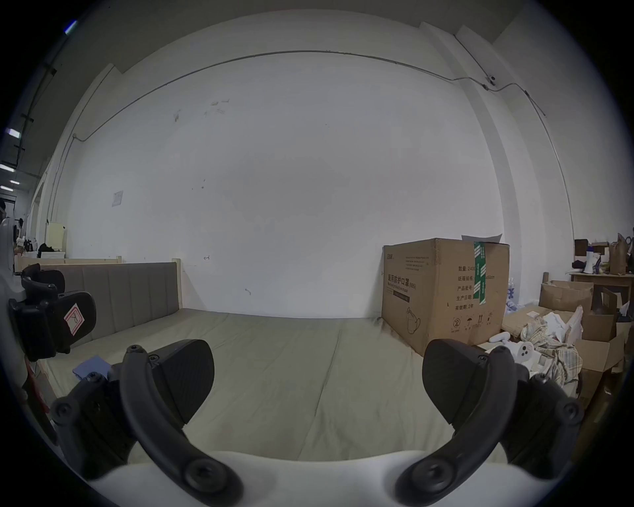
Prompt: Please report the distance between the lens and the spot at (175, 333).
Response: Close to 0.729 meters.

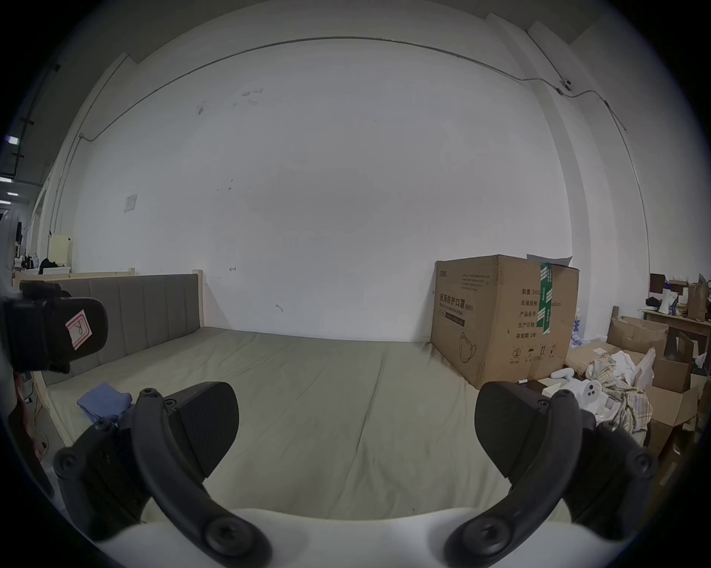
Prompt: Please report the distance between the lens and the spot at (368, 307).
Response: Close to 1.232 meters.

